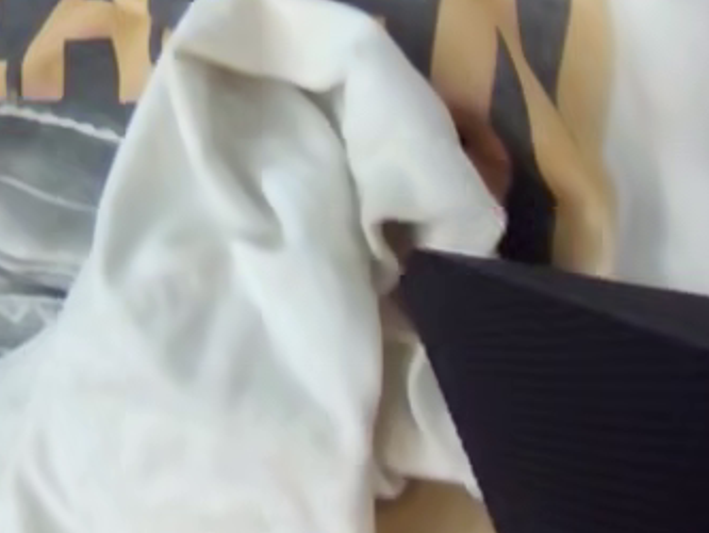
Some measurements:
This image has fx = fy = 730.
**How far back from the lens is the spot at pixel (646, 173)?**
0.161 metres.

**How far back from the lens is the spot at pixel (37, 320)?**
0.252 metres.

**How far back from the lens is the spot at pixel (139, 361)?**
0.176 metres.

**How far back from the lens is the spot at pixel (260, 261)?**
0.167 metres.

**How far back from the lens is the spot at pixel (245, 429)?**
0.177 metres.

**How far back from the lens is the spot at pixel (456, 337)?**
0.106 metres.

